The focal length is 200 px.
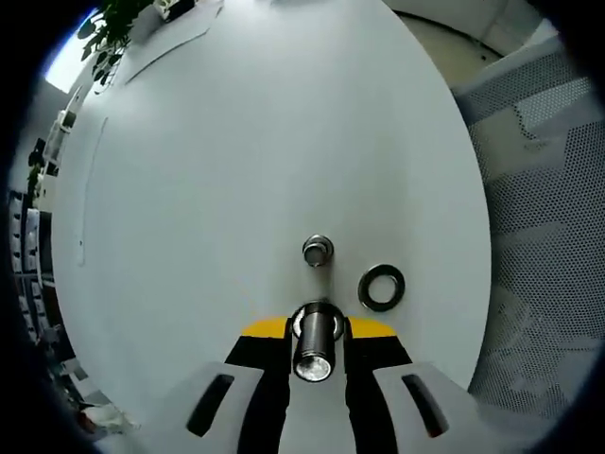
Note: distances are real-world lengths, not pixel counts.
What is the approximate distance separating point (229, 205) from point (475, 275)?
8.79 inches

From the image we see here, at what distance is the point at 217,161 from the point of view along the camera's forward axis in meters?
0.152

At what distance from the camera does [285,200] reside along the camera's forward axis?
5.77 inches

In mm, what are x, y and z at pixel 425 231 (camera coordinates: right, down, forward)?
(87, 1, 140)

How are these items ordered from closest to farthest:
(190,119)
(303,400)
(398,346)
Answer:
(398,346)
(303,400)
(190,119)

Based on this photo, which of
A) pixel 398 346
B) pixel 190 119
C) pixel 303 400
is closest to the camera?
pixel 398 346

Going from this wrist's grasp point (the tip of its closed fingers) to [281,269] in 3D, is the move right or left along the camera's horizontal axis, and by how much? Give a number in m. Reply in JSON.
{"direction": "left", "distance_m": 0.022}

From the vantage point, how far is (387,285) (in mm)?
139

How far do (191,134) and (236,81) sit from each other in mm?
74

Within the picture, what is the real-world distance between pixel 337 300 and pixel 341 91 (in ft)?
0.586

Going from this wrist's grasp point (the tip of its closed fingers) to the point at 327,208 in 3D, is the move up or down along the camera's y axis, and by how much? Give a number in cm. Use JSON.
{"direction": "up", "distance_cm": 6.6}

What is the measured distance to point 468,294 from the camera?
0.134 meters

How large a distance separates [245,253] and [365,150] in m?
0.122

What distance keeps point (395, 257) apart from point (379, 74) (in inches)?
7.04

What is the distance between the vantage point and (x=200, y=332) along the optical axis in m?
0.144

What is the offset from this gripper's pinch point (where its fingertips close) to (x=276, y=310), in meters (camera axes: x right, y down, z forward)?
(-0.027, 0.011, 0.018)

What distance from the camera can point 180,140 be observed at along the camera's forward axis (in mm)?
156

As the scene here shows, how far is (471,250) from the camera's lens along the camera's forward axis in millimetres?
137

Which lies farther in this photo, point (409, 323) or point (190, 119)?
point (190, 119)

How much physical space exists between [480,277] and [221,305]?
0.232 metres

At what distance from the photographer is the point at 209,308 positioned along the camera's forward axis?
14.5 cm

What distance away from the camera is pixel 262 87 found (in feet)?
0.507

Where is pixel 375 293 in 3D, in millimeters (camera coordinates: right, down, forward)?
(45, 47, 139)

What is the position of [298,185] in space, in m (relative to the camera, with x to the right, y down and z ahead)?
(-0.013, -0.033, 0.147)

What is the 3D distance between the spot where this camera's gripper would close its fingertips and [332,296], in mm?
22

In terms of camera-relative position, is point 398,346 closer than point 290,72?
Yes
